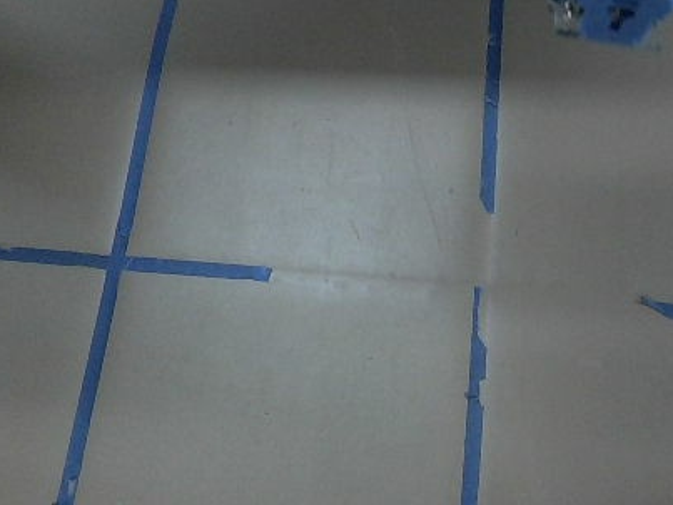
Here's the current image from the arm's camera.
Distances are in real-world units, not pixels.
| Distance (point (x=296, y=417), point (x=301, y=432)) | 1.0cm |
| range to point (x=42, y=357) | 51.0cm |
| farther from camera (point (x=573, y=315) vs point (x=202, y=34)) | point (x=202, y=34) |
| point (x=296, y=417) distance from viewpoint | 47.8cm |
| sensor-to-point (x=531, y=87) distance | 53.4cm |
